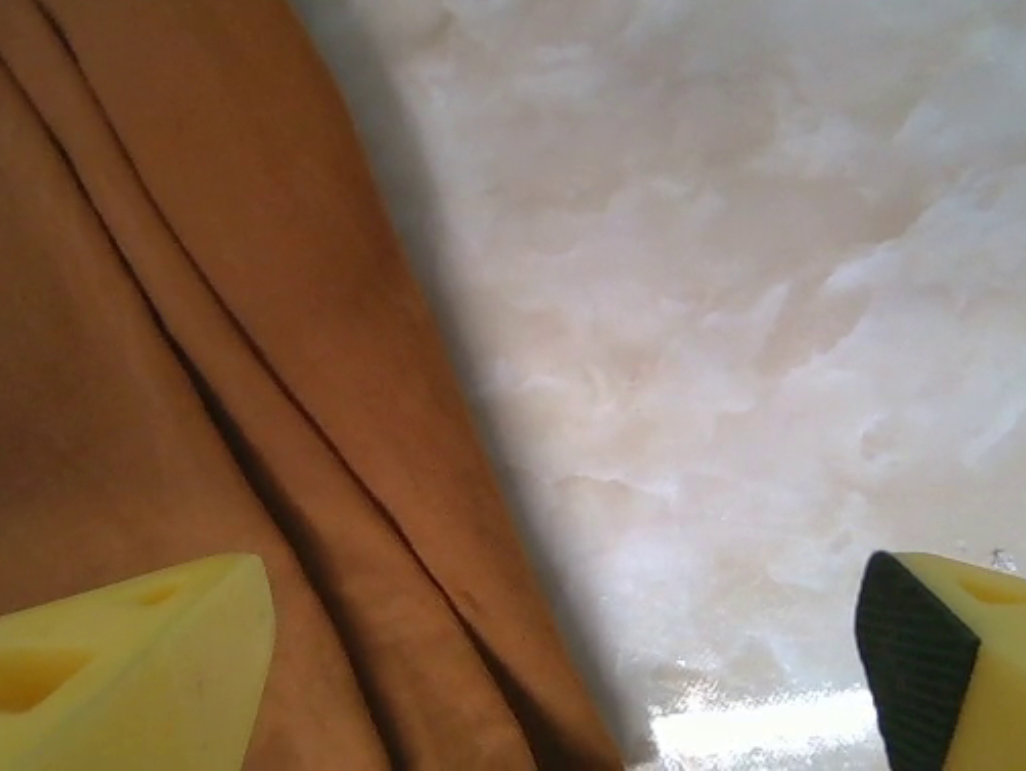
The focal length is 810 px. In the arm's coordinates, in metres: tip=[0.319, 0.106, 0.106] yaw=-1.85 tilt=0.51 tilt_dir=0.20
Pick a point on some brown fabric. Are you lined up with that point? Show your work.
Brown fabric: at (178, 352)
Going straight down, the gripper lands at: (672, 438)
Gap right in the picture ≈ -0.126 m
Gap up in the picture ≈ 0.018 m
Picture right, in the arm's axes = (cos(yaw), sin(yaw)) = (cos(-1.85), sin(-1.85)) = (-0.276, -0.961)
Picture up, in the arm's axes = (-sin(yaw), cos(yaw)) = (0.961, -0.276)
Move = gap right · picture right + gap up · picture up = -0.126 · (-0.276, -0.961) + 0.018 · (0.961, -0.276) = (0.052, 0.116) m
Target = tip + move = (0.319, 0.106) + (0.052, 0.116) = (0.371, 0.222) m
Length of the move = √(0.052² + 0.116²) = 0.127 m
Lined up (within 0.02 m)? 0.127 ≥ 0.02, so no
